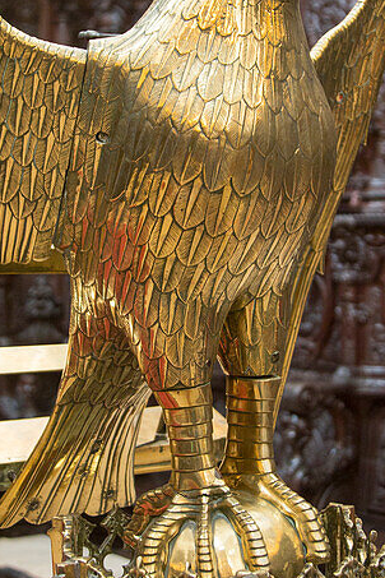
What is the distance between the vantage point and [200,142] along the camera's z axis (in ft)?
3.44

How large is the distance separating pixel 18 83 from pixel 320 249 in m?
0.40

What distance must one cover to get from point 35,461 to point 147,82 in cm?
42

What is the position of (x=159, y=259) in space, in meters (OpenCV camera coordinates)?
(-0.03, -0.03, 1.08)

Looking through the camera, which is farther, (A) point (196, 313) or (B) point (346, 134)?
(B) point (346, 134)

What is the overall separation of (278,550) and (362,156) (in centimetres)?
325

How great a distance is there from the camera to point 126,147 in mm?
1071

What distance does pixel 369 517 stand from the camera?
4270 mm

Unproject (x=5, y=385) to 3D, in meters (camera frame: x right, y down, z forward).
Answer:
(-0.89, 0.46, 5.29)

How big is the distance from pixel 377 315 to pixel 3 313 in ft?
6.34

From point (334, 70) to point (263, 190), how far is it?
276mm

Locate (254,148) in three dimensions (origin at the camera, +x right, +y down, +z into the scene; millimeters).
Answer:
(60, -136, 1054)

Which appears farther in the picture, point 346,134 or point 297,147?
point 346,134

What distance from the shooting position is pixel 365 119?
4.33 feet

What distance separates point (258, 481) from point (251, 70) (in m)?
0.43

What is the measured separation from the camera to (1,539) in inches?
197

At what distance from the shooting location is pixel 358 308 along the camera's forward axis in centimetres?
428

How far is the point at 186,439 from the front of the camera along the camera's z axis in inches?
44.1

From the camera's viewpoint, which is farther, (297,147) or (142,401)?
(142,401)

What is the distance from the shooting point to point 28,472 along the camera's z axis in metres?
1.19

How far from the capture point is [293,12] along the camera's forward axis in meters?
1.14
